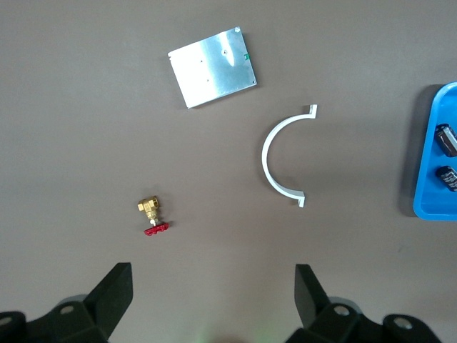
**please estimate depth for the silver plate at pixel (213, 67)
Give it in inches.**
Close to 18.8 inches.

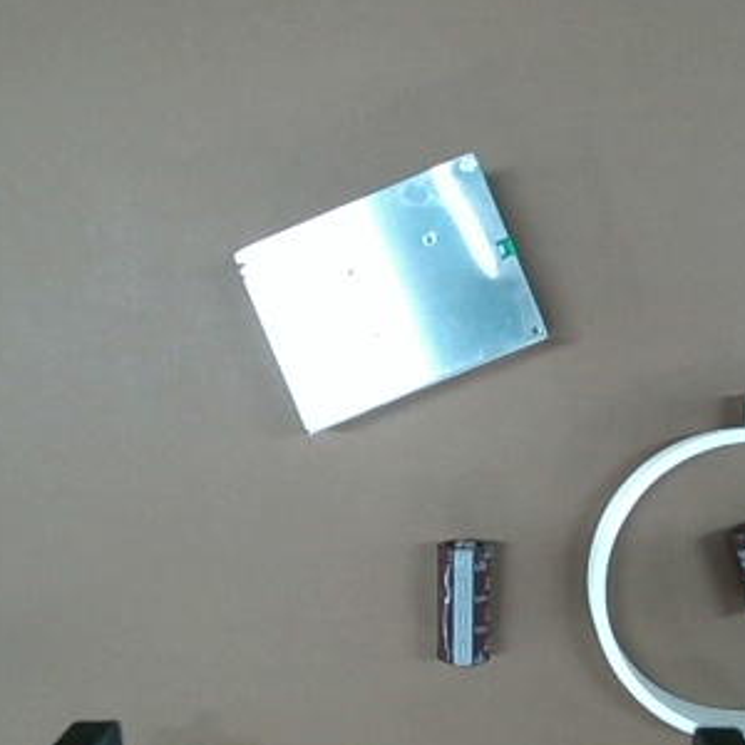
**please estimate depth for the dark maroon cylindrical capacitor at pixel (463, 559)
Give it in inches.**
Close to 19.4 inches.

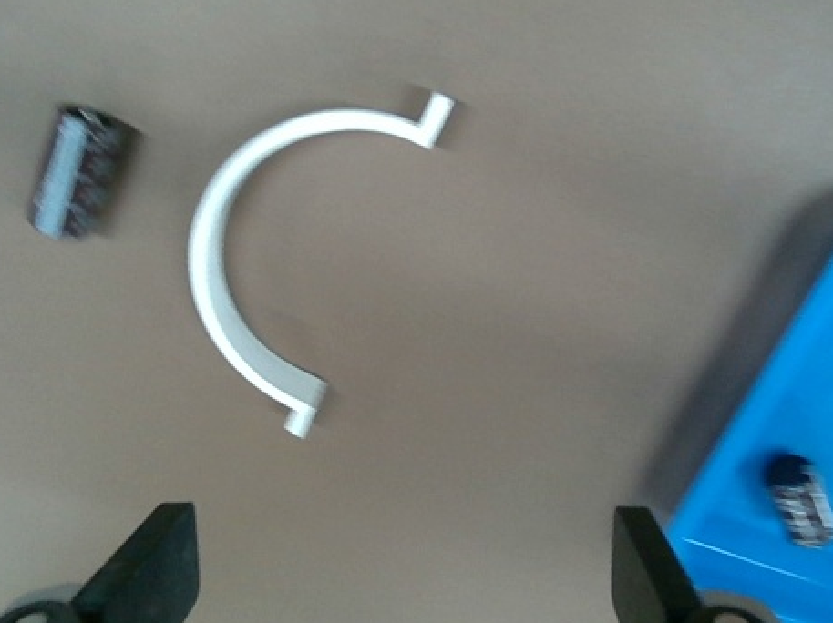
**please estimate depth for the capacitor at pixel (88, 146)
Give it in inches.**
Close to 13.0 inches.

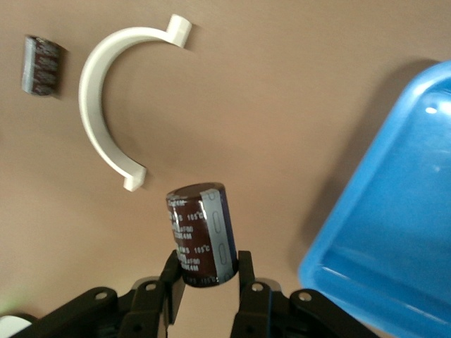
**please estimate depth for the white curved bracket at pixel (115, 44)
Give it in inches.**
Close to 10.9 inches.

